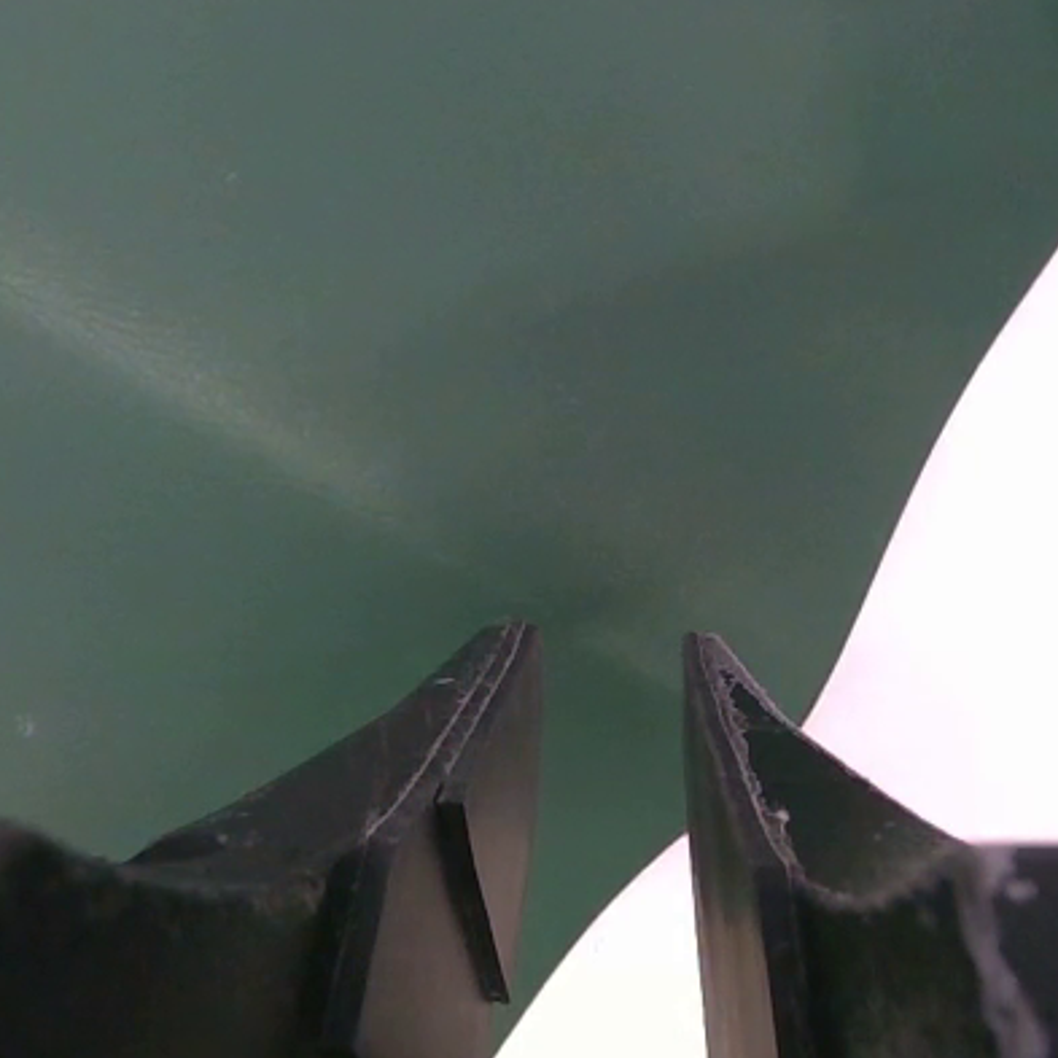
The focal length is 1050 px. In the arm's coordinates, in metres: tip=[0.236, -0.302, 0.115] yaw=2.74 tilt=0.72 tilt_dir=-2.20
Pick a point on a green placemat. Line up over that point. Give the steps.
Green placemat: at (310, 278)
Where the gripper would land: (549, 519)
Offset right in the picture ≈ -0.050 m
Offset up in the picture ≈ 0.054 m
Picture right, in the arm's axes = (cos(yaw), sin(yaw)) = (cos(2.74), sin(2.74)) = (-0.920, 0.391)
Picture up, in the arm's axes = (-sin(yaw), cos(yaw)) = (-0.391, -0.920)
Move = offset right · picture right + offset up · picture up = -0.050 · (-0.920, 0.391) + 0.054 · (-0.391, -0.920) = (0.025, -0.069) m
Target = tip + move = (0.236, -0.302) + (0.025, -0.069) = (0.261, -0.371) m
Length of the move = √(0.025² + (-0.069)²) = 0.073 m
Lined up to begin with (within 0.02 m)? 0.073 ≥ 0.02, so no
